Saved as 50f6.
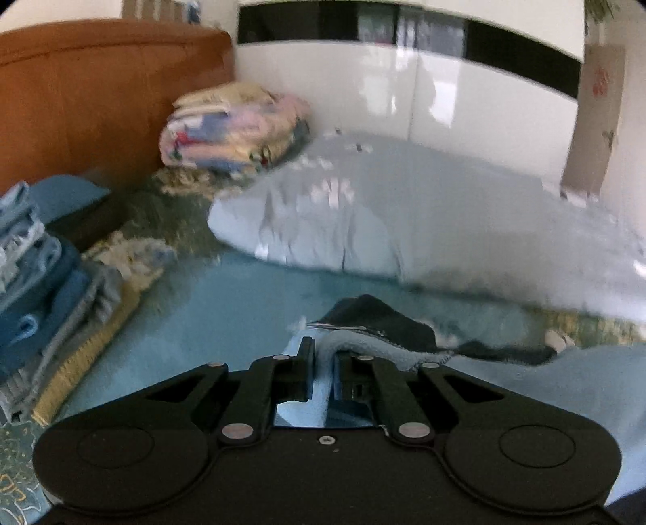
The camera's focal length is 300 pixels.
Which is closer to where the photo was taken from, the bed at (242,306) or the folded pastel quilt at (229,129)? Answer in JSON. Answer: {"answer": "bed"}
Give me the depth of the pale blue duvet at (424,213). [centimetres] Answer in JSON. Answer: {"answer_cm": 55.7}
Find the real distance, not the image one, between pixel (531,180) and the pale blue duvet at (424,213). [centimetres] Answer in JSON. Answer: {"answer_cm": 91.9}
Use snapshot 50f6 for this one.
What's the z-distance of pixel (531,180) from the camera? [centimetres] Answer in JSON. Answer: {"answer_cm": 106.7}
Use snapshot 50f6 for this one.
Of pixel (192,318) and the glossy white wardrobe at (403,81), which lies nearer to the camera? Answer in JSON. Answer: {"answer": "pixel (192,318)"}
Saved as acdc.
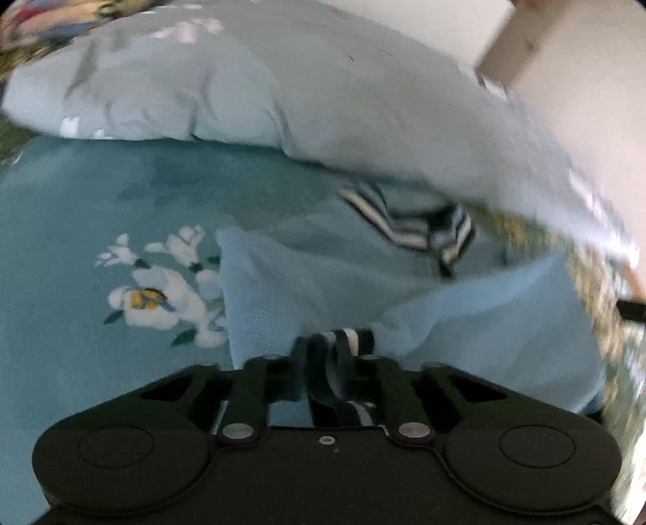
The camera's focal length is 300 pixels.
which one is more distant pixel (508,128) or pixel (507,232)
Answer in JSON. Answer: {"answer": "pixel (508,128)"}
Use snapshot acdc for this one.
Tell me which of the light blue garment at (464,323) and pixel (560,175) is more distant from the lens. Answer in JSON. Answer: {"answer": "pixel (560,175)"}
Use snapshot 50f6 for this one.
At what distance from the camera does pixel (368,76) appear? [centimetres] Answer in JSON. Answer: {"answer_cm": 138.0}
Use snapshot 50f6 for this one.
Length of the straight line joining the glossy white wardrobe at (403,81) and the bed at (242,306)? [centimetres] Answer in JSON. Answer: {"answer_cm": 150.9}
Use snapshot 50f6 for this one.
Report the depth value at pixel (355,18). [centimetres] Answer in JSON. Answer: {"answer_cm": 120.0}
